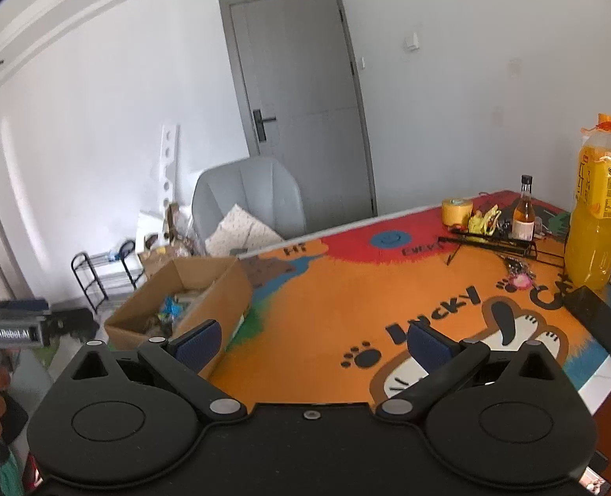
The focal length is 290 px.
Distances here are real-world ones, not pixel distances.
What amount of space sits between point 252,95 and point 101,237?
159.0 centimetres

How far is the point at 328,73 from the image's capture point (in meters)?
1.818

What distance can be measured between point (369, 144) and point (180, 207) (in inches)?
56.52

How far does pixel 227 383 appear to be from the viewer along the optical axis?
0.356 metres

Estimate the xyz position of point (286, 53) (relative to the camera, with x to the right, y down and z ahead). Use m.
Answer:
(-0.139, -1.345, 1.716)

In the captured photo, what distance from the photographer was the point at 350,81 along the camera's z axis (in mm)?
1863

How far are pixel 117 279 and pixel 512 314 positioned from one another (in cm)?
253.4

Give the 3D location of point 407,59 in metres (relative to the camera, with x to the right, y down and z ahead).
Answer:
(0.507, -0.953, 1.198)

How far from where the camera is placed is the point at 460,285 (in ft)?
1.442

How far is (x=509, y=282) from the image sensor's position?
0.412 metres

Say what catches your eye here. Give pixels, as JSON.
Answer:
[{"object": "yellow bottle", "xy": [592, 212]}]

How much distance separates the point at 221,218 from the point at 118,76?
59.12 inches

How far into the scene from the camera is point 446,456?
38 mm

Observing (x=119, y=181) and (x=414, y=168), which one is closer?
(x=414, y=168)

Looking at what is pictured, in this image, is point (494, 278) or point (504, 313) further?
point (494, 278)

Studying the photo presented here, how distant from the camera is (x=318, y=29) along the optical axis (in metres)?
1.666

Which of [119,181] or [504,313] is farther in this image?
[119,181]

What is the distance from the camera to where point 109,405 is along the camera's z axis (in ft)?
0.156
